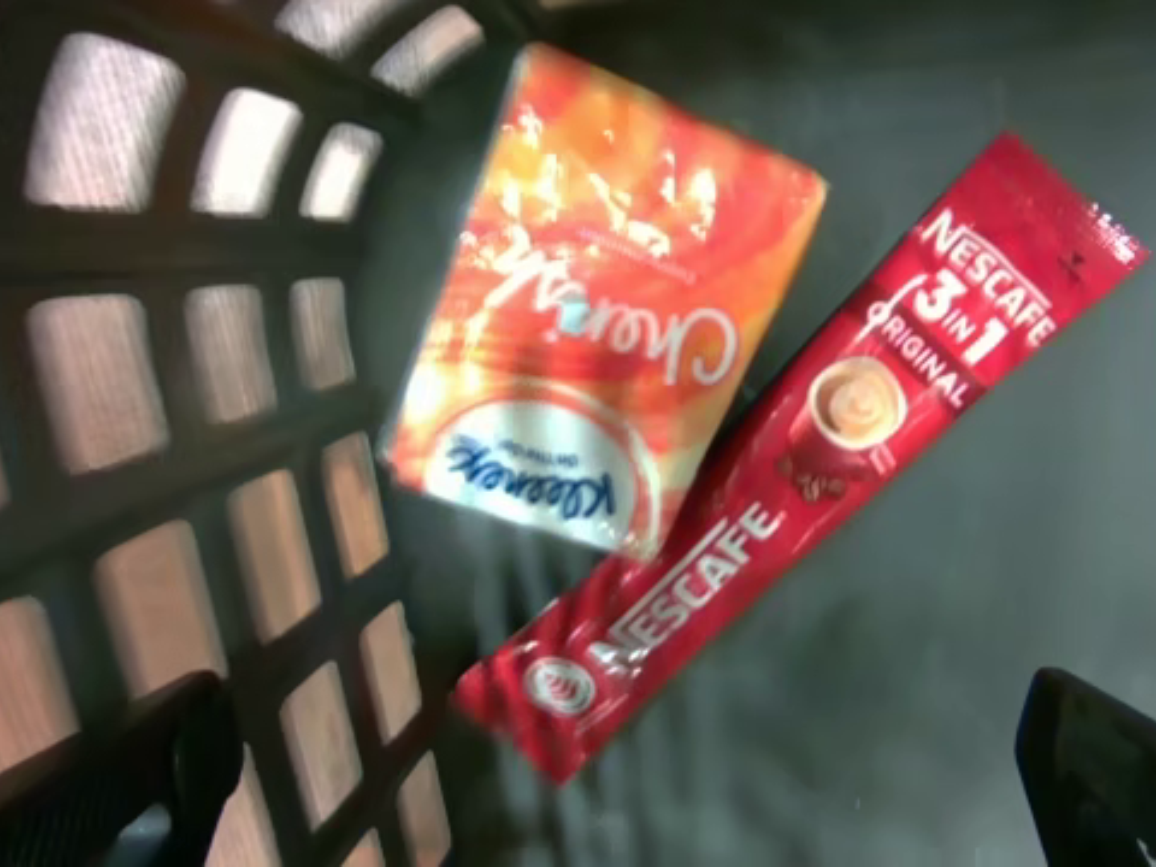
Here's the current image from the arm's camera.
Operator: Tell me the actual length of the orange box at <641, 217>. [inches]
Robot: 2.8 inches
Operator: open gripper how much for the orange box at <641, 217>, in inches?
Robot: 2.0 inches
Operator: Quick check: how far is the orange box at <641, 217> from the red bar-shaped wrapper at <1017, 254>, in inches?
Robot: 2.7 inches
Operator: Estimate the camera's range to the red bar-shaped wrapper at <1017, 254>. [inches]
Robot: 5.4 inches
